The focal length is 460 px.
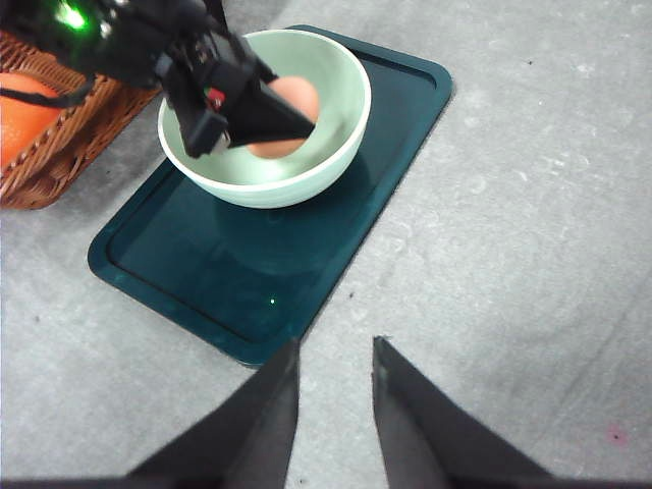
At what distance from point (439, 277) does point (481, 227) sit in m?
0.046

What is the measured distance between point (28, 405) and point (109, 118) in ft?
0.671

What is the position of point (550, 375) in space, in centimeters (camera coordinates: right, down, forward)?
(11.8, 7.3, 25.4)

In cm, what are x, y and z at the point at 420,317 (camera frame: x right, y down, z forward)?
(5.1, 4.5, 27.7)

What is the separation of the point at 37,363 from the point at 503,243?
0.986 ft

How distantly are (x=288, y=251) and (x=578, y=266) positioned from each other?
18.0 cm

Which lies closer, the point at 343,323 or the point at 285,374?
the point at 285,374

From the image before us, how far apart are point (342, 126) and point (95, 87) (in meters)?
0.164

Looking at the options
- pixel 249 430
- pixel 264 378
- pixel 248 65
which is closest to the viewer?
pixel 249 430

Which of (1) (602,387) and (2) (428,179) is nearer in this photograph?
(1) (602,387)

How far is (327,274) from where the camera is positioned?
0.947 ft

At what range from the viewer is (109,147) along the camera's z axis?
0.364 m

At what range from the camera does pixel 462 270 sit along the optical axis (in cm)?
28.9

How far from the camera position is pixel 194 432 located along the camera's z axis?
0.256ft

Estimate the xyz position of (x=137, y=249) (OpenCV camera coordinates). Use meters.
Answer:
(-0.134, 0.004, 0.314)

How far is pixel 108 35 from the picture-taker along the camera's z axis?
0.668 feet

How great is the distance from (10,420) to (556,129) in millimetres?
400

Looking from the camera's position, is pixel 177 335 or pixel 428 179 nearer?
pixel 177 335

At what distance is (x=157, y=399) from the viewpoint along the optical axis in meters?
0.268

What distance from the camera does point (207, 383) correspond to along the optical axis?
269 mm

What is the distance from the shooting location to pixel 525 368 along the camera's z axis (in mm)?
257

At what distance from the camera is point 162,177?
1.111 feet

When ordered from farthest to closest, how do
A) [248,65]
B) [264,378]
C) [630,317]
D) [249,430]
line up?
[630,317] > [248,65] > [264,378] > [249,430]
